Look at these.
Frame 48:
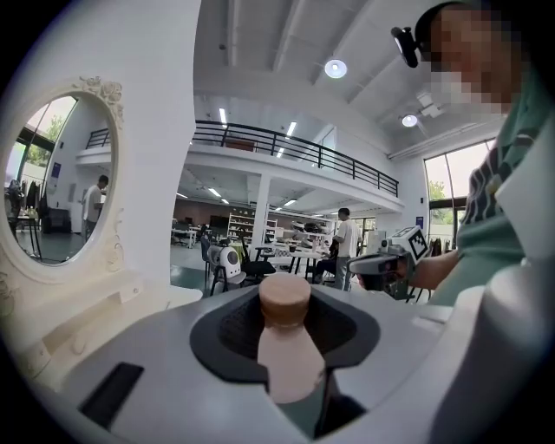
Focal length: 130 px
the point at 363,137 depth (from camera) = 13 ft
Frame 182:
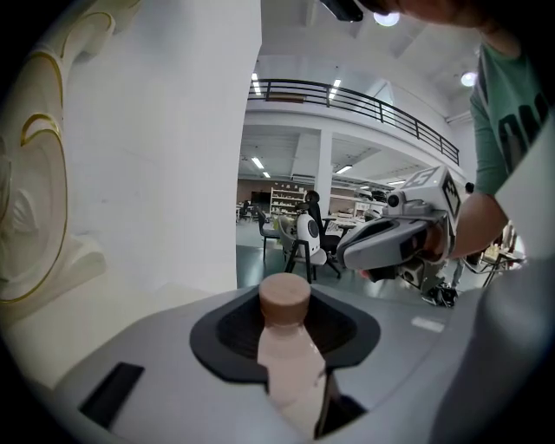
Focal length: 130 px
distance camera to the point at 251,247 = 9 ft
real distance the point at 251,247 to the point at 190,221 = 8 ft
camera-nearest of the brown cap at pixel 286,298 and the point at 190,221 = The brown cap at pixel 286,298
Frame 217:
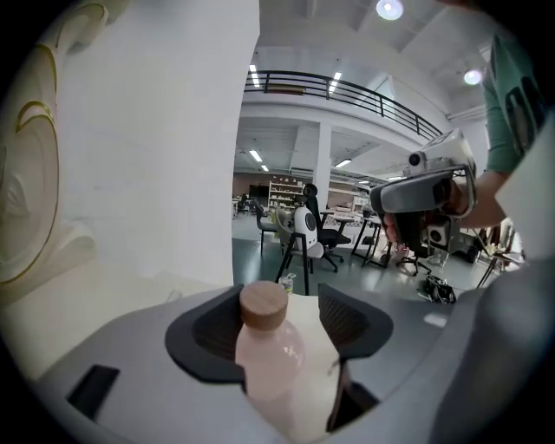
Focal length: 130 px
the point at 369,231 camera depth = 9 ft
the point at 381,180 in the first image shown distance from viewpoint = 14 ft
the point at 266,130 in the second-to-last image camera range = 8 ft
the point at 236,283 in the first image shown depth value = 5 ft
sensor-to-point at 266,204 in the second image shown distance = 16 ft
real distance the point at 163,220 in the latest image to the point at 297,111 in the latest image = 9 ft
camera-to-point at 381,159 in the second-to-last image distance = 9 ft
